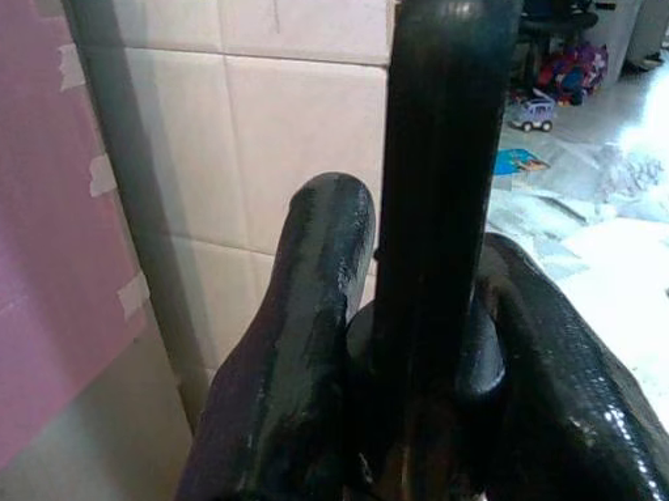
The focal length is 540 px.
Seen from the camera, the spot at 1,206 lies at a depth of 0.435 meters.
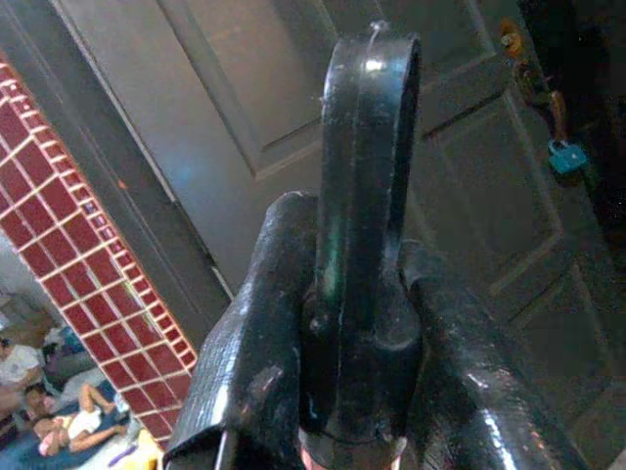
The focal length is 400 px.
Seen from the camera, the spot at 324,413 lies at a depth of 0.070 meters.
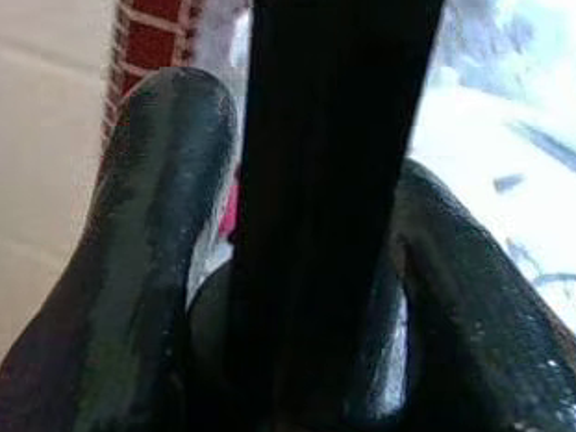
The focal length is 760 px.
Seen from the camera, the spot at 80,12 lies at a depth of 0.628 meters.
